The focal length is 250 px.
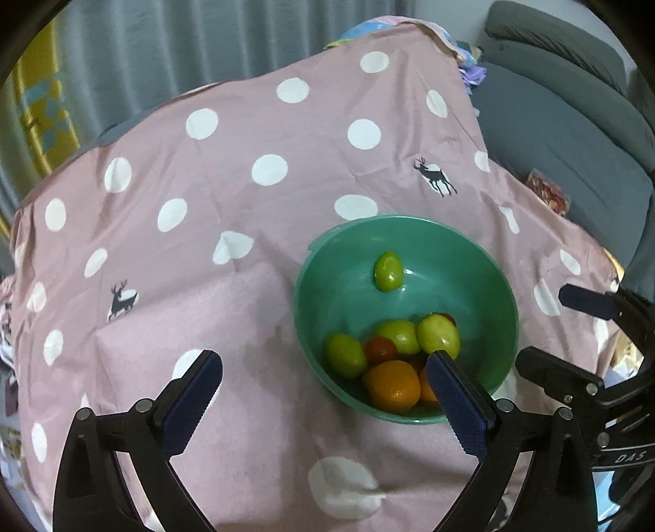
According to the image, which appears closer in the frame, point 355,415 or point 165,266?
point 355,415

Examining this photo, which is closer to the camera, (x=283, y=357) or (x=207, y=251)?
(x=283, y=357)

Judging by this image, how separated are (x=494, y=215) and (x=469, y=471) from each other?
42.8 cm

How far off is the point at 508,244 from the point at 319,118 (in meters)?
0.43

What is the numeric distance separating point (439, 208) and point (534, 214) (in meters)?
0.28

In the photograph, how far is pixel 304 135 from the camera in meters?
0.44

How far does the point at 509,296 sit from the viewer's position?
19.3 centimetres

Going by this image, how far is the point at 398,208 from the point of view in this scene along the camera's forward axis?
15.37 inches

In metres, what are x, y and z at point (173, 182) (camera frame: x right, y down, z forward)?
(-0.291, -0.187, 0.396)

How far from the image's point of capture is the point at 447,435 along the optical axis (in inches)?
7.28

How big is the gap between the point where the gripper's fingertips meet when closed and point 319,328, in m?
0.12

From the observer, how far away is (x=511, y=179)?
439 millimetres

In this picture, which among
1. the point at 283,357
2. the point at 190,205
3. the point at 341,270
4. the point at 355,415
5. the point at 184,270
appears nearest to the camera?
the point at 355,415

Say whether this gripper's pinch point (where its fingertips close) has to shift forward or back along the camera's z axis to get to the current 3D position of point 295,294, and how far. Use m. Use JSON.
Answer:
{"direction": "forward", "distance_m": 0.075}

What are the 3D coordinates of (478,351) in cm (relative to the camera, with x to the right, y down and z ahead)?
(16.1, 7.5, 21.9)

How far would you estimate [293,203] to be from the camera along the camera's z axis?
1.307 feet

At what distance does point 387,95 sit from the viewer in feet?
1.35

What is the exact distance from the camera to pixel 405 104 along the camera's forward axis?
0.41m

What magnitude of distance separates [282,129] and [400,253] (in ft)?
1.15

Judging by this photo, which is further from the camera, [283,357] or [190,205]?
[190,205]

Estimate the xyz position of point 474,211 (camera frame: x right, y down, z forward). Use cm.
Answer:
(28.4, -12.9, 40.6)

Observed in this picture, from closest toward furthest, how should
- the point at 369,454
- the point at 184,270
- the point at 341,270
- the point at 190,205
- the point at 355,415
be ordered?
1. the point at 369,454
2. the point at 355,415
3. the point at 341,270
4. the point at 184,270
5. the point at 190,205

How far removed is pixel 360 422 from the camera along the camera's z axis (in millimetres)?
193

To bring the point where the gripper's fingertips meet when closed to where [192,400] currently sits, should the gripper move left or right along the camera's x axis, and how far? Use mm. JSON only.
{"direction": "left", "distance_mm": 47}

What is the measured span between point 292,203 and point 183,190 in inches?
8.64

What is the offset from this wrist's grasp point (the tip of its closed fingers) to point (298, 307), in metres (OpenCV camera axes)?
(-0.021, -0.012, 0.069)

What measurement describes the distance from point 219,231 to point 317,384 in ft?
0.92
